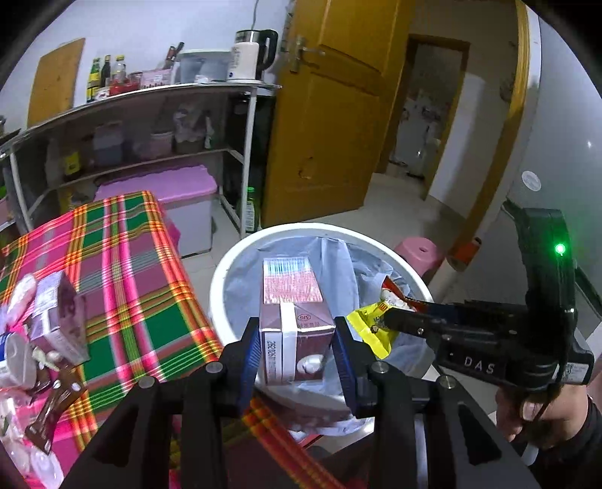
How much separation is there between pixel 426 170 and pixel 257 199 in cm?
308.8

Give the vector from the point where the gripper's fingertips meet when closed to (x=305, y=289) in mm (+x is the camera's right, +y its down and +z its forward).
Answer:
(4, -20, 1)

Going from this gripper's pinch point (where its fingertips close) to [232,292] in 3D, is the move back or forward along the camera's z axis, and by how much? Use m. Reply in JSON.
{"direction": "forward", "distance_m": 0.112}

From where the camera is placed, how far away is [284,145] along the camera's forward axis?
946mm

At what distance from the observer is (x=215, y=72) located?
0.684m

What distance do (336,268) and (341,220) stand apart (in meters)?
1.168

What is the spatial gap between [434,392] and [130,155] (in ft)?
4.011

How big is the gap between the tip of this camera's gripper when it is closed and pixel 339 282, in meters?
0.222

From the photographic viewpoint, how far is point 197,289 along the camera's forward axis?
844 mm

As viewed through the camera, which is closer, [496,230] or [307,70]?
[496,230]

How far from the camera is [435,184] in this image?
2.060 m

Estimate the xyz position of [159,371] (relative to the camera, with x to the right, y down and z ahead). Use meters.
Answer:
(-0.107, 0.084, 0.141)

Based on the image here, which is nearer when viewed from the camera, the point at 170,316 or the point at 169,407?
the point at 169,407

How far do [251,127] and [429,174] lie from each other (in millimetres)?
2090

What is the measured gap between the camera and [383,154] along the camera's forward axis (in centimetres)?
250.7

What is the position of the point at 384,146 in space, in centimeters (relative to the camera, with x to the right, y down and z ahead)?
(105.1, -141.8, 243.0)

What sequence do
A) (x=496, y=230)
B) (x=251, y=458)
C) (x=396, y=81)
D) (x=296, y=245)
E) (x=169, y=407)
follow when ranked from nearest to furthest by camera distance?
1. (x=169, y=407)
2. (x=251, y=458)
3. (x=296, y=245)
4. (x=496, y=230)
5. (x=396, y=81)

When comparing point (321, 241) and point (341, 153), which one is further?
point (341, 153)

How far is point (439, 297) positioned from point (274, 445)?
1007mm

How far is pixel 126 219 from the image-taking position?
0.897 feet

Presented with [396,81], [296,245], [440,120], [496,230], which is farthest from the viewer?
[440,120]

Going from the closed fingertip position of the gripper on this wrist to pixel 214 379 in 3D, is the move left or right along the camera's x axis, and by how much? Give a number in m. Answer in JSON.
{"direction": "left", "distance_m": 0.029}

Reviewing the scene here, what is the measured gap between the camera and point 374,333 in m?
0.188

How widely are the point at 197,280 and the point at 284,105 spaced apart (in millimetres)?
814

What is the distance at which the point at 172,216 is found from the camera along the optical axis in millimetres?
767

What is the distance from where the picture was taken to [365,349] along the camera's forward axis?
9.1 centimetres

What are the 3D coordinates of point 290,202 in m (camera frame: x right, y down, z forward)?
(-0.043, -0.316, 1.190)
